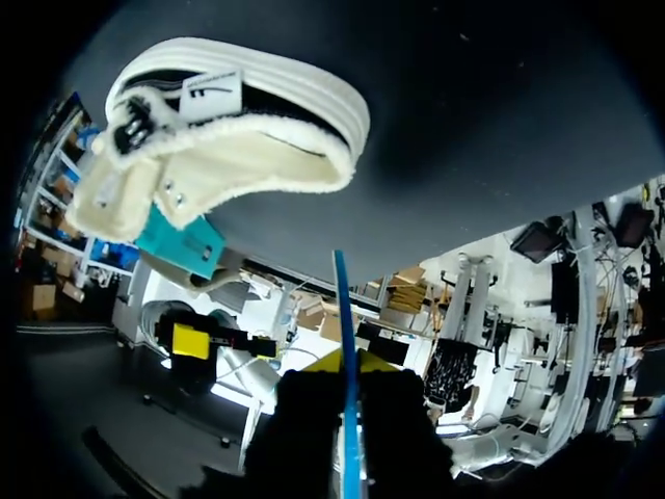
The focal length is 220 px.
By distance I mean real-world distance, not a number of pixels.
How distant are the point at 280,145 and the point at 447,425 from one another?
486.4 centimetres

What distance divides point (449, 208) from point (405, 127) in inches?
3.72

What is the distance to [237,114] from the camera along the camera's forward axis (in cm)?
7.8

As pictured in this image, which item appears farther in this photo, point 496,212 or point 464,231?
point 464,231

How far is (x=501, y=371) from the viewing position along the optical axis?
312.4 cm

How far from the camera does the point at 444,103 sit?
91 millimetres

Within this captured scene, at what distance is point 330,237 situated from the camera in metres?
0.357

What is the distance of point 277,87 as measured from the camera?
0.083 m

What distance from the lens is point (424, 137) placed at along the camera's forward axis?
12.3 centimetres

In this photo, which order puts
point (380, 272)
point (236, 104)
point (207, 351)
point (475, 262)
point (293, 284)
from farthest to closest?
1. point (475, 262)
2. point (293, 284)
3. point (380, 272)
4. point (207, 351)
5. point (236, 104)

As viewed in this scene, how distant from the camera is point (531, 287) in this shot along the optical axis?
1783 millimetres

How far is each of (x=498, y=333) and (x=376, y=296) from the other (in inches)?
117.88

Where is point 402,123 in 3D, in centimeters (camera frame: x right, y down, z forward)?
(3.7, -9.4, 11.8)

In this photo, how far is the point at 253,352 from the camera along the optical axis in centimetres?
22.8

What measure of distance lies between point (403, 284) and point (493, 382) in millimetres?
3293

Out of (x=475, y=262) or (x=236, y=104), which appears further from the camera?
(x=475, y=262)

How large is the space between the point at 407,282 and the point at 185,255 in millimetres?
1865

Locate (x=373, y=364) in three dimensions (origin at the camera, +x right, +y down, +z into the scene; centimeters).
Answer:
(1.2, 4.3, 8.8)

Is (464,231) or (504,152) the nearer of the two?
(504,152)

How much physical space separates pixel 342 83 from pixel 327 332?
1.906m

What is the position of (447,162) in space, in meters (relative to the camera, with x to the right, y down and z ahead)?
(0.074, -0.076, 0.136)

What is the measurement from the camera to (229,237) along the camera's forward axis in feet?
2.054

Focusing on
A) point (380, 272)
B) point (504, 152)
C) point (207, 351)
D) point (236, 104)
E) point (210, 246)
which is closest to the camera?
point (236, 104)
